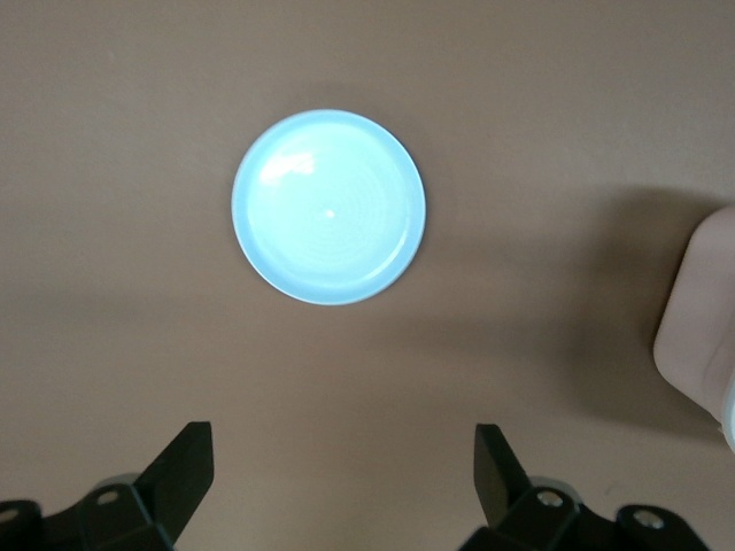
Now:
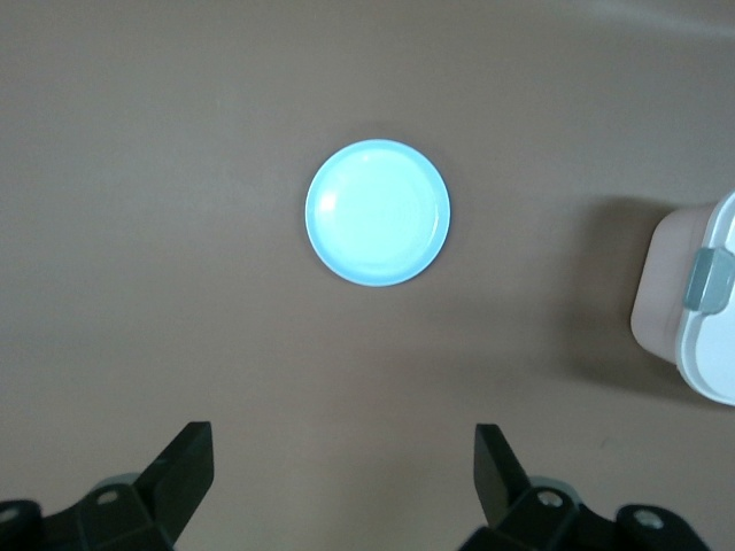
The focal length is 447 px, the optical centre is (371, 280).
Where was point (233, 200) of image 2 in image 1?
[139, 189]
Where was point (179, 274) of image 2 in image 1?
[75, 287]
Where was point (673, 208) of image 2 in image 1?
[722, 204]
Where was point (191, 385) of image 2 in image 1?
[100, 423]
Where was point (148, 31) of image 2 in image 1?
out of view
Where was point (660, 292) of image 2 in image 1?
[702, 319]
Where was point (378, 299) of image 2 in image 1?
[333, 318]
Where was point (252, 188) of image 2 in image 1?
[163, 174]
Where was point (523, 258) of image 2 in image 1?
[521, 267]
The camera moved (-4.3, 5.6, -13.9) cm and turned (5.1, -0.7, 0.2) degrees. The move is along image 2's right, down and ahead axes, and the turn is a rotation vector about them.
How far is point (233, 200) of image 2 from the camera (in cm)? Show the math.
Same point in image 1: (139, 189)
Lens distortion: small
With the camera's turn undone = (139, 189) rotated by (-5.1, 0.7, -0.2) degrees = (149, 231)
Shift in x = 149 − 233 = -84 px
Pixels from centre = 149 − 371 = -222 px
Depth = (focal length × move right − pixels from centre × move ahead) ÷ shift = (447 × (-4.3) − (-222) × (-13.9)) ÷ (-84) = (-1922.1 − 3085.8) ÷ (-84) = -5007.9 ÷ (-84) = 59.6 cm
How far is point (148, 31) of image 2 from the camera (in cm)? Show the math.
Same point in image 1: out of view, so can't triangulate
Estimated depth ≈ 56.6 cm
